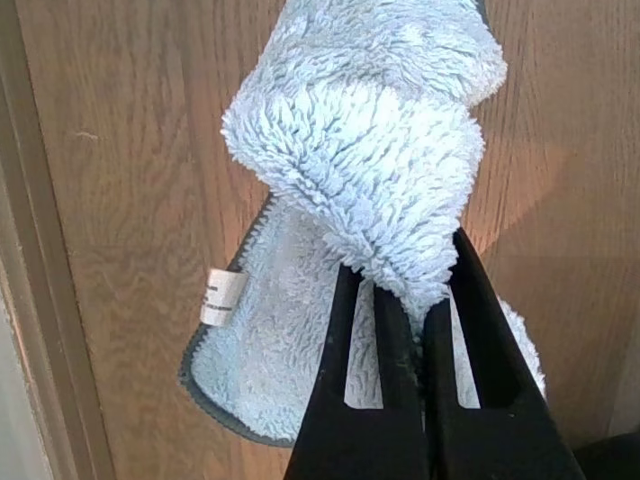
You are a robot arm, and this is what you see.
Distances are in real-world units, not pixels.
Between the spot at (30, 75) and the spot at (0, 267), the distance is 14 cm.
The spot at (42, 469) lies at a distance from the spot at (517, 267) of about 44 cm.
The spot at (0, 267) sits 44 cm from the camera.
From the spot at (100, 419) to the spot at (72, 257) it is 17 cm.
